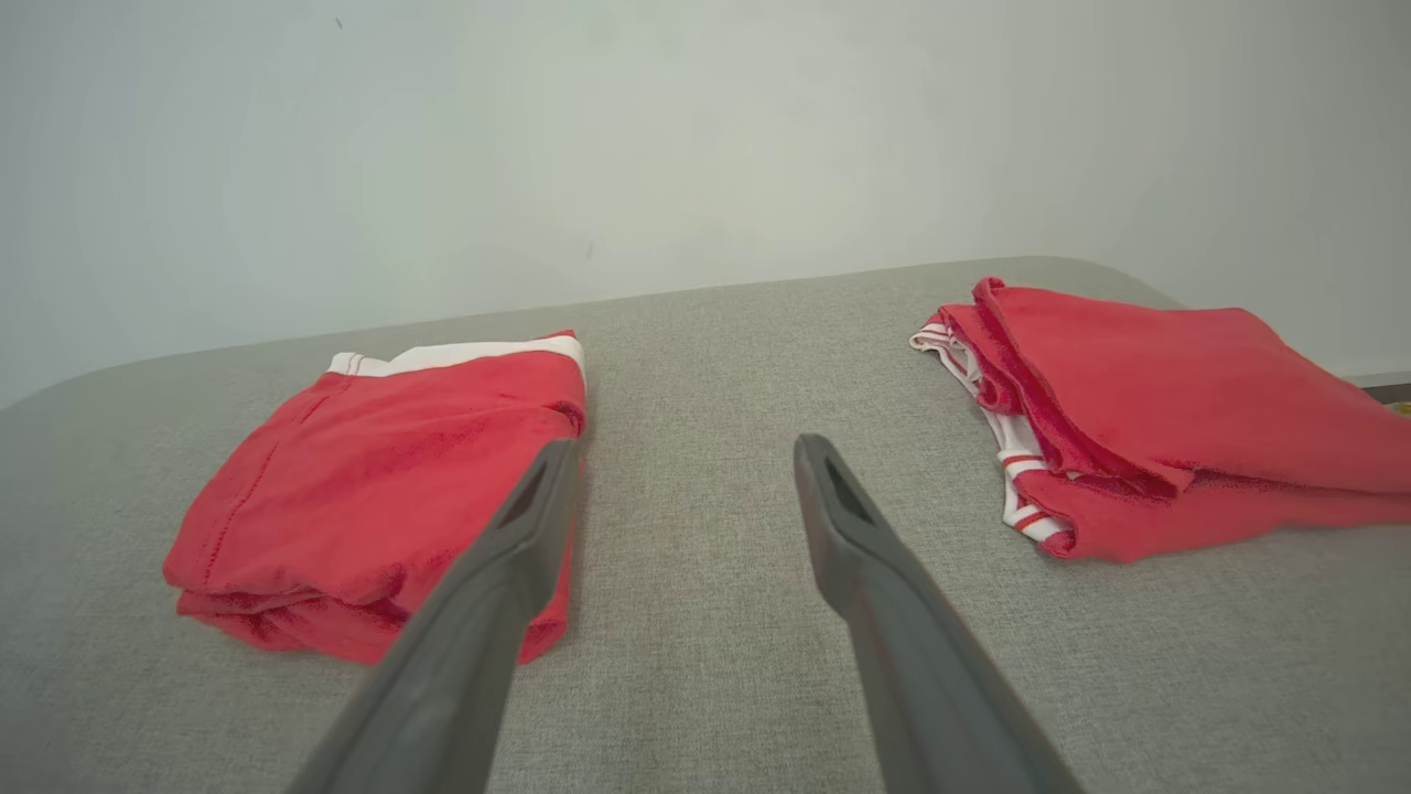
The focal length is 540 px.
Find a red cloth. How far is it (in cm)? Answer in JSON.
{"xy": [355, 494], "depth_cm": 21.4}
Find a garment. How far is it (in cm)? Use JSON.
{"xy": [1187, 442], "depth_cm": 21.1}
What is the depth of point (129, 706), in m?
0.20
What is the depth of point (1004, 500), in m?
0.23
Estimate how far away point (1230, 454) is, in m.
0.21
